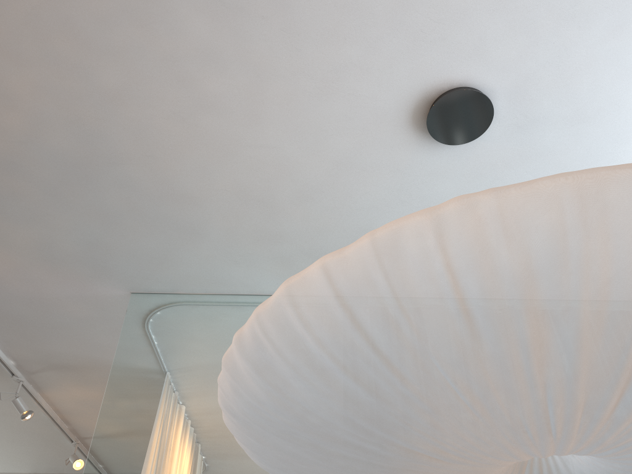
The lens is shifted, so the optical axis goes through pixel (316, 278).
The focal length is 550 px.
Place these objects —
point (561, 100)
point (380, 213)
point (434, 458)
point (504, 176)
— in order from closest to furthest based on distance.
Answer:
point (434, 458)
point (561, 100)
point (504, 176)
point (380, 213)

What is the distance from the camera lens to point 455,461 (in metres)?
1.05

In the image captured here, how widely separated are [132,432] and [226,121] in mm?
1411

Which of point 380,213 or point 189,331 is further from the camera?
point 189,331

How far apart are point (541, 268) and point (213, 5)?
142 centimetres

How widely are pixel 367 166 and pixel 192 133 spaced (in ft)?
2.28

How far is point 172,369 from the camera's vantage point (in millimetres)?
2620

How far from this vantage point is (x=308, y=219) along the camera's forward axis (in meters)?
2.45

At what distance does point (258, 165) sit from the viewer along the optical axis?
2204mm

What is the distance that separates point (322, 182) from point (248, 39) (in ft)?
2.20

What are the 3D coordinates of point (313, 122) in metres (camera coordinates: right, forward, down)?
(-0.01, 2.04, -0.58)

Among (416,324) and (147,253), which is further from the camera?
(147,253)

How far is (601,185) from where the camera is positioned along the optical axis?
0.71 meters

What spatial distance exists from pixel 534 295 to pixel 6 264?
8.84ft

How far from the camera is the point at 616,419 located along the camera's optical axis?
2.96 ft

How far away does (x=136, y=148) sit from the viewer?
2.14 meters

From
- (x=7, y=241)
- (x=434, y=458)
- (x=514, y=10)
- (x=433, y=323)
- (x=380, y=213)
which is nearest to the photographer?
(x=433, y=323)

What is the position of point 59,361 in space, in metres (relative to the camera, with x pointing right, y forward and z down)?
(-1.64, 3.49, 0.53)

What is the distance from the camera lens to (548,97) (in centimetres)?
195

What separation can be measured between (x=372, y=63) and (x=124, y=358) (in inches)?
70.0

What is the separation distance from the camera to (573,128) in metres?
2.05

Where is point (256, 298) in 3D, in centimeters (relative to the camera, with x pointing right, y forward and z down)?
(-32, 289, 11)

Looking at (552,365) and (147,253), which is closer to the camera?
(552,365)
